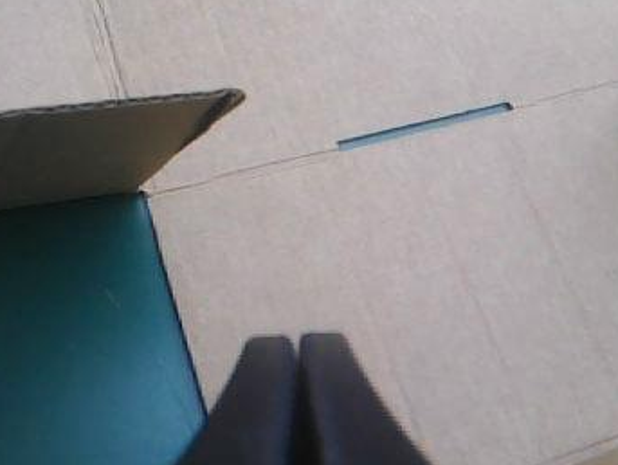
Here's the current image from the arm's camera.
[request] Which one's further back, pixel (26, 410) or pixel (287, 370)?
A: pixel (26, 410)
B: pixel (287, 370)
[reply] A
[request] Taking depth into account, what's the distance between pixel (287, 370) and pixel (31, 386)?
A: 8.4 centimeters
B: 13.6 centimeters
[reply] B
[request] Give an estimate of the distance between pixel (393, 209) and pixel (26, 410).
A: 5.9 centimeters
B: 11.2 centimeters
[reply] B
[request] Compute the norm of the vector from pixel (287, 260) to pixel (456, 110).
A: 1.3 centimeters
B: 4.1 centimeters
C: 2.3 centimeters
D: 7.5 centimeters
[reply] D
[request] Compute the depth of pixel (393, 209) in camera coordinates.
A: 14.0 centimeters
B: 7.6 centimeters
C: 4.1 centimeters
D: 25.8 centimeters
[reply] D
